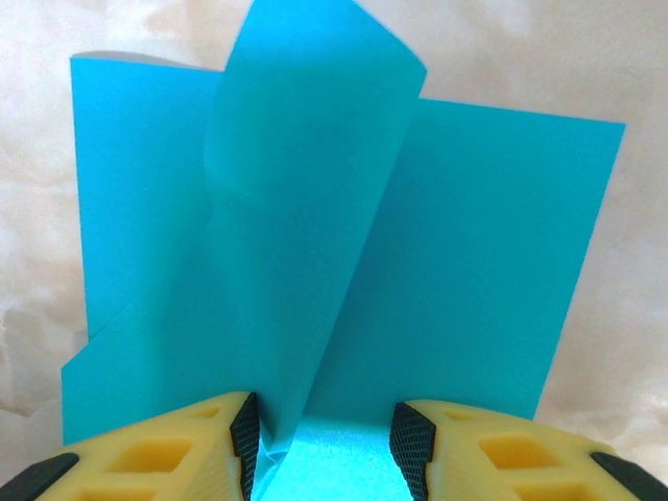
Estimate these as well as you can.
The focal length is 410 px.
Prompt: If you stretched a string from point (x=273, y=326) straight to point (x=358, y=429), how long would it be?
A) 30 millimeters
B) 44 millimeters
Response: A

Prompt: Compare point (x=358, y=429) with point (x=614, y=192): which one is closer to the camera?
A) point (x=614, y=192)
B) point (x=358, y=429)
Response: A

Prompt: From where this photo was taken, how far away is point (x=527, y=181)?
A) 67 millimeters
B) 106 millimeters
C) 42 millimeters
D) 27 millimeters
Response: A

Prompt: What distance separates point (x=507, y=408) from the camera?
A) 333 millimeters
B) 79 millimeters
C) 681 millimeters
D) 162 millimeters
Response: B

